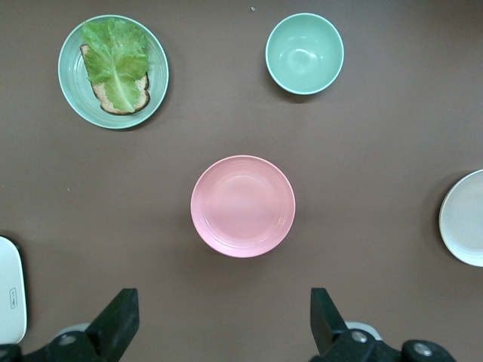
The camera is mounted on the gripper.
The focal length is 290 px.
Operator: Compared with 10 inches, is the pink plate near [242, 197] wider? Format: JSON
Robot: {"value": false}
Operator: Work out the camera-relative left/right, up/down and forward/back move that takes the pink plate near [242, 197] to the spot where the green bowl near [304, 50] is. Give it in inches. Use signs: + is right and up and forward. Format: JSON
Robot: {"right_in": 4, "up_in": 11, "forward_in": -2}
